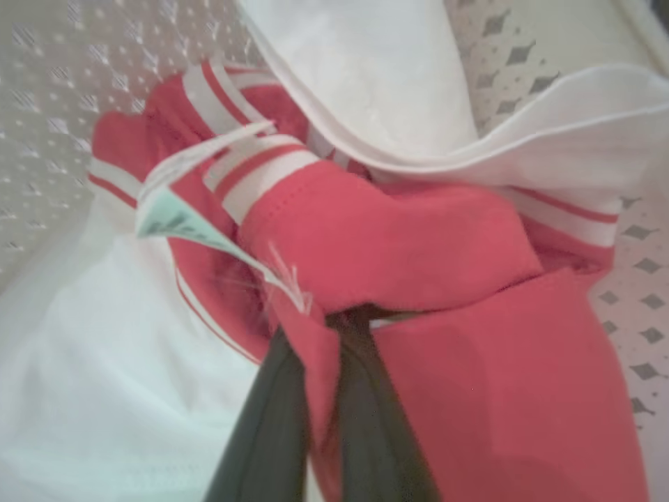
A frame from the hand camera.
> What distance is point x=40, y=440 from the camera at (inches)?
Its depth is about 5.4 inches.
> What distance is point x=24, y=452 from the camera at (inches)?
Its depth is about 5.3 inches.
> What distance is point x=21, y=362 from the camera at (inches)?
Its depth is about 5.2 inches.
> What distance is point x=45, y=430 from the camera at (inches)?
Its depth is about 5.4 inches.
> What distance is point x=27, y=371 from the camera at (inches)?
Its depth is about 5.3 inches.
> What distance is point x=33, y=399 from the camera at (inches)?
Its depth is about 5.3 inches.
> Find the depth of point x=5, y=390. Measure in inches.
Roughly 5.1 inches.
> Could you work out the distance between point x=27, y=371 and point x=24, y=452 (inches)?
It comes to 1.4 inches.
